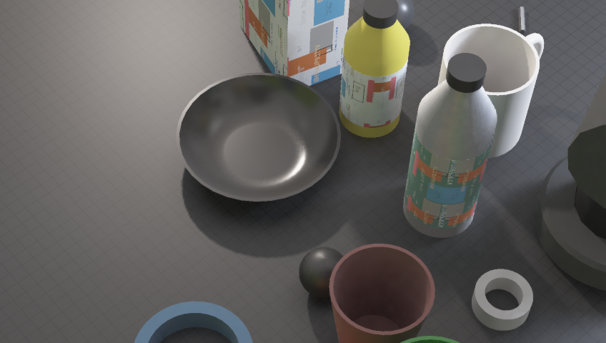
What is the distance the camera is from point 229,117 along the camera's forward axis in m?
1.07

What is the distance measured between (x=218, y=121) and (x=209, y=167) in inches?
2.18

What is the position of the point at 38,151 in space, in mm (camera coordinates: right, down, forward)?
(-246, -18, 1054)

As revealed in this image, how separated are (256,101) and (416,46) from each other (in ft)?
0.59

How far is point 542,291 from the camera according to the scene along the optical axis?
0.97m

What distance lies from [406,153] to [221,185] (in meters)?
0.18

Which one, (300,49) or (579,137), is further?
(300,49)

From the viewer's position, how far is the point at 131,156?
105.4 centimetres

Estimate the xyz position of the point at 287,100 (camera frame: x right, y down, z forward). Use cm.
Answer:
(-1.5, -6.8, 108.0)

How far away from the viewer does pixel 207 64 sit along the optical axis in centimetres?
112.4

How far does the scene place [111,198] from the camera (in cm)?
102.5

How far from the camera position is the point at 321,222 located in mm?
1013

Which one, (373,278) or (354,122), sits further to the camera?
(354,122)

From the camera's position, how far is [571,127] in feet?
3.56

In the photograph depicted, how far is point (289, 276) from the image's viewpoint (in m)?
0.98

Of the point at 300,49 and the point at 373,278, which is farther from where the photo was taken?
the point at 300,49

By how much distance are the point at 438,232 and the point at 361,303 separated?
108mm
